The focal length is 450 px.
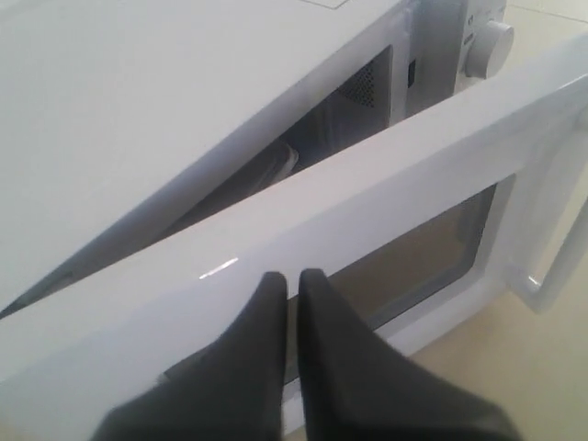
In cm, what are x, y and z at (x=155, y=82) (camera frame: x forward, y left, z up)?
(27.9, 8.4, 7.2)

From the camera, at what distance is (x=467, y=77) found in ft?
1.227

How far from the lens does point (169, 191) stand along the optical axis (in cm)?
22.6

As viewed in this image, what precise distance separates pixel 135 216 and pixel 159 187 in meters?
0.018

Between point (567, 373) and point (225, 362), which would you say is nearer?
point (225, 362)

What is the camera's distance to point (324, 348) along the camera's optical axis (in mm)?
77

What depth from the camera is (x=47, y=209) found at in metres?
0.220

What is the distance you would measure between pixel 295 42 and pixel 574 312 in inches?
13.47

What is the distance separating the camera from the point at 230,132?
23.9cm

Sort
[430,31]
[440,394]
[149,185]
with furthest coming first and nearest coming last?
[430,31] > [149,185] > [440,394]

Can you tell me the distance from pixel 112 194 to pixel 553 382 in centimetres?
37.0

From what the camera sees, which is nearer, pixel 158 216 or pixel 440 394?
pixel 440 394

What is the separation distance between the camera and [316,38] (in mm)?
285

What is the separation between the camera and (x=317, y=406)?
7.7cm

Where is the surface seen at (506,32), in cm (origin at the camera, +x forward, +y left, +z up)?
(35.5, -16.6, 13.0)

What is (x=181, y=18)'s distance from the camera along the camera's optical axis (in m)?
0.328

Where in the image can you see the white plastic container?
[274,168]
